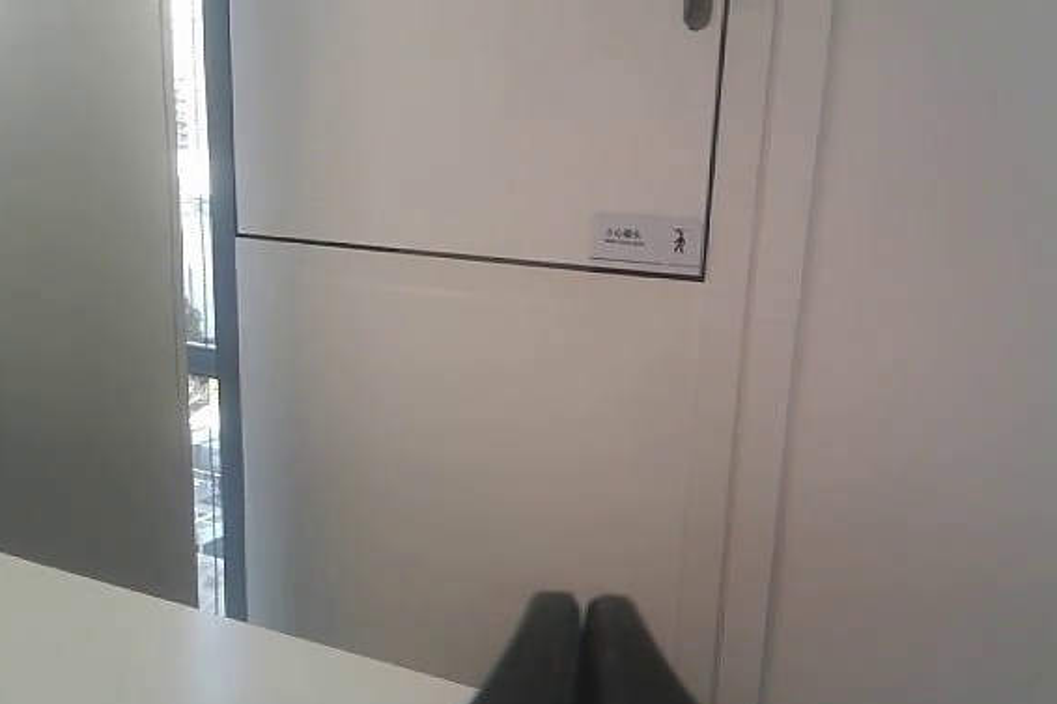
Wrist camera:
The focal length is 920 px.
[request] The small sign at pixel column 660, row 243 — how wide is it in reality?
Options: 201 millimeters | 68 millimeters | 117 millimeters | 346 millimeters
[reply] 68 millimeters
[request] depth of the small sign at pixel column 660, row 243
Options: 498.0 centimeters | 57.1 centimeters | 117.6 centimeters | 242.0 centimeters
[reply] 117.6 centimeters
